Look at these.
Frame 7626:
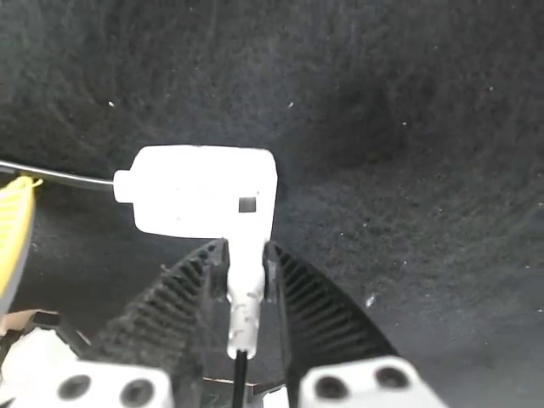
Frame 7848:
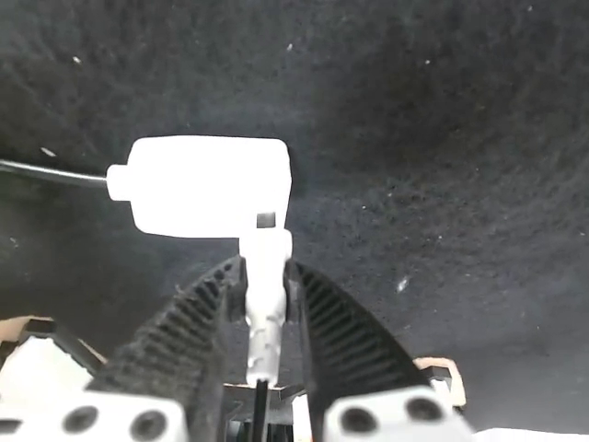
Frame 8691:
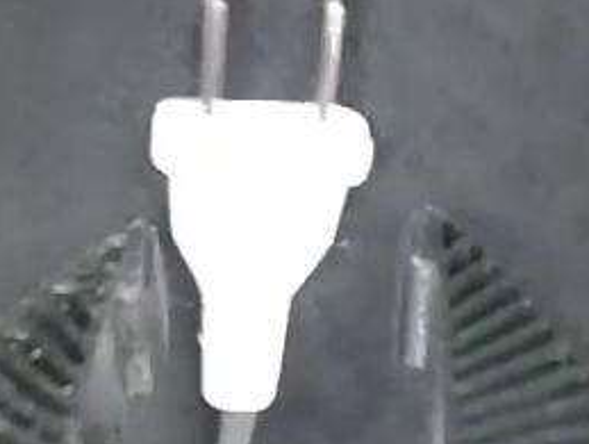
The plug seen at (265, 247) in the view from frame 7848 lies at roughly thirteen centimetres from the camera.
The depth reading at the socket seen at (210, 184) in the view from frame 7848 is thirteen centimetres.
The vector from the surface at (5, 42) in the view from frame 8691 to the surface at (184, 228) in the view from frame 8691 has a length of three centimetres.
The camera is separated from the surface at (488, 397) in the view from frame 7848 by twenty-eight centimetres.
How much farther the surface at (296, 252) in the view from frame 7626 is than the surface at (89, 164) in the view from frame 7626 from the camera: three centimetres.
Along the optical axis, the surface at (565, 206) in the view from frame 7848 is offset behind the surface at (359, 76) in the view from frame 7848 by four centimetres.
